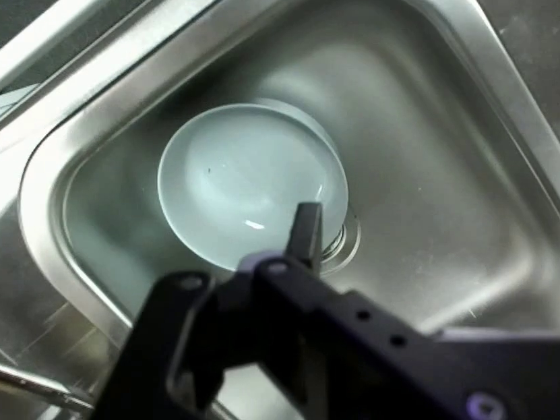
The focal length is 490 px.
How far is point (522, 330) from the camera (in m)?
0.541
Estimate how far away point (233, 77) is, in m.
0.483
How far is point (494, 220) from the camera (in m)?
0.540
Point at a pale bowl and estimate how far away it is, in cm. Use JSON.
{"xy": [246, 177], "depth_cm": 52.9}
